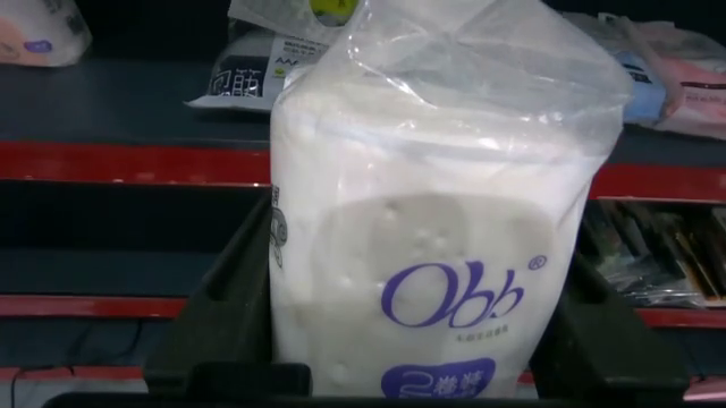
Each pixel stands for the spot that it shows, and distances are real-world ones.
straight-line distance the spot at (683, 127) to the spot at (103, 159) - 60.1 cm
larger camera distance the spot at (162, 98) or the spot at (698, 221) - the spot at (698, 221)
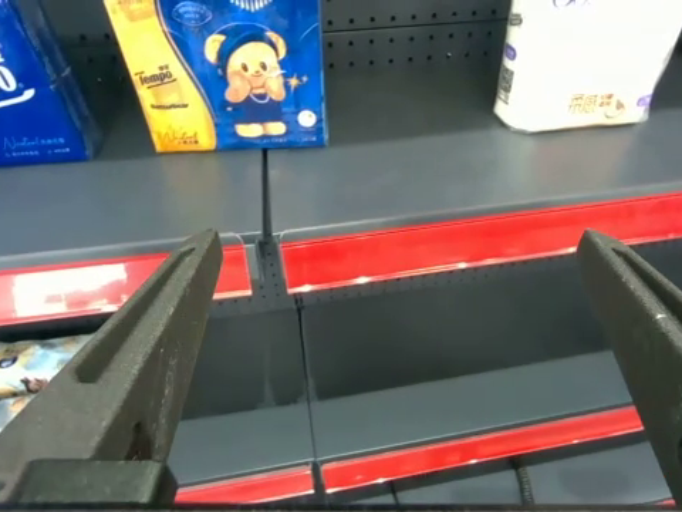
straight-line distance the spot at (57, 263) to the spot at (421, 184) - 28.1 cm
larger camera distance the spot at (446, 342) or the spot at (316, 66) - the spot at (446, 342)
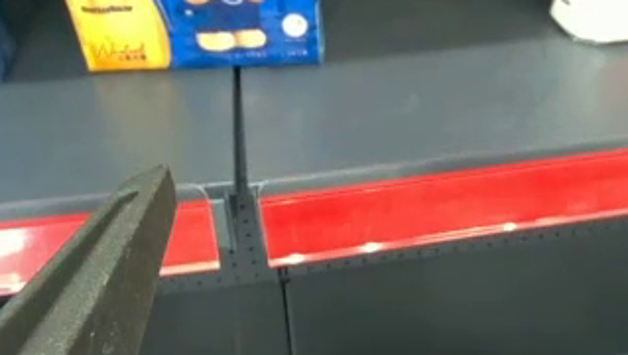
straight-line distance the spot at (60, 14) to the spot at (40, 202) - 24.2 cm
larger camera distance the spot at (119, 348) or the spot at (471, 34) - the spot at (471, 34)
